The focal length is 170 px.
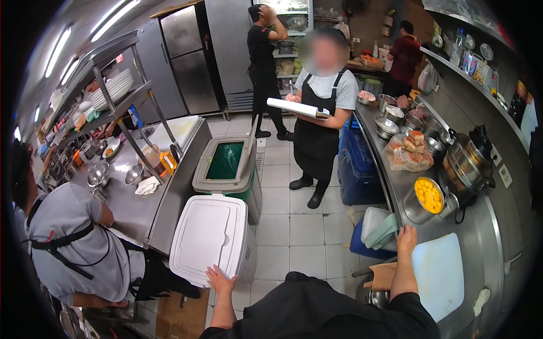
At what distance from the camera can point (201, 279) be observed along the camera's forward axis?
0.660 meters

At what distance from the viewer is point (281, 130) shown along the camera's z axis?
2.266 metres

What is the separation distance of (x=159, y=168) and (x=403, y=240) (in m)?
1.277

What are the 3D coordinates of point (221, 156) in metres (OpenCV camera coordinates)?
(-0.482, -0.125, 1.405)

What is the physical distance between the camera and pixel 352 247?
1381 millimetres

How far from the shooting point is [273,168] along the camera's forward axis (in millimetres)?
2066

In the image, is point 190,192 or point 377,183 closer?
point 190,192

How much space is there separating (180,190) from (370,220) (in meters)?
1.317

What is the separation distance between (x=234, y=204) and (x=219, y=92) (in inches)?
86.20

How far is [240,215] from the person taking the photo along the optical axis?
87.1 cm

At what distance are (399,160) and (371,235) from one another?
1.607ft

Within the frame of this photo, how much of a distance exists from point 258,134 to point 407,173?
1919 mm

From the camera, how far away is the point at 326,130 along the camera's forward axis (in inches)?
37.89

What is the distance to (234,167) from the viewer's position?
1456 mm

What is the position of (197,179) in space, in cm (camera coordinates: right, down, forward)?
(-53.6, 5.1, 106.5)

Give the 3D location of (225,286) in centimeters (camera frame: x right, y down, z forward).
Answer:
(-21.1, 46.3, 56.5)

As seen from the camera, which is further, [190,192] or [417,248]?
[190,192]

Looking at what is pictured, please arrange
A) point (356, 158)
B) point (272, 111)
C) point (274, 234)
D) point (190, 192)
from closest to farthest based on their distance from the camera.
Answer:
point (190, 192) → point (356, 158) → point (274, 234) → point (272, 111)

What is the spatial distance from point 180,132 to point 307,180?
1268 millimetres

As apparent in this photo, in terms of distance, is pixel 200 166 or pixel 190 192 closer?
pixel 190 192

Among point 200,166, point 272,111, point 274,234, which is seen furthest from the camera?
point 272,111

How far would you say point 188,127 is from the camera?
3.615 ft

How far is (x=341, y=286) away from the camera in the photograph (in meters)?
1.178
